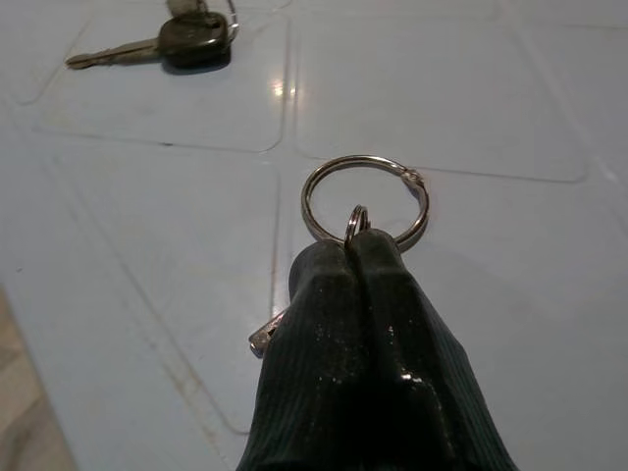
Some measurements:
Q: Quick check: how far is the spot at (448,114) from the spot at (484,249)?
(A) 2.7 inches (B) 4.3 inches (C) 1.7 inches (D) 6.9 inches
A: A
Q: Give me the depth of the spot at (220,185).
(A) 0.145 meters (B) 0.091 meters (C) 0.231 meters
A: A
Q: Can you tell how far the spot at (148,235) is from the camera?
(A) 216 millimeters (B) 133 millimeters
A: B
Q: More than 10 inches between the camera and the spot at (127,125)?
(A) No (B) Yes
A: A
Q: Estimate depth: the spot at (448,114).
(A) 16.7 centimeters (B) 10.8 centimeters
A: A
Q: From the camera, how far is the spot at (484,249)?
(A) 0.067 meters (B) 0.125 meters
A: B
